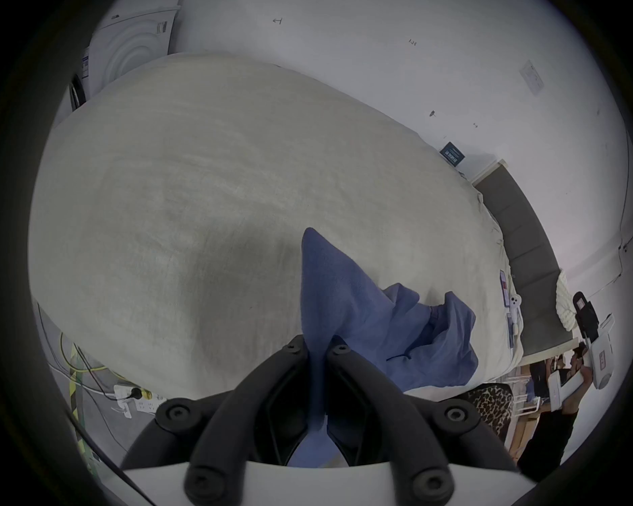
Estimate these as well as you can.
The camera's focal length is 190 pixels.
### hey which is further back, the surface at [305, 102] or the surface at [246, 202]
The surface at [305, 102].

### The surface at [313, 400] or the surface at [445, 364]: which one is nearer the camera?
The surface at [313, 400].

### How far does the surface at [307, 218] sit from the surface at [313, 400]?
Roughly 0.233 meters.

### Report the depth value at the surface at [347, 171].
Roughly 0.366 meters.

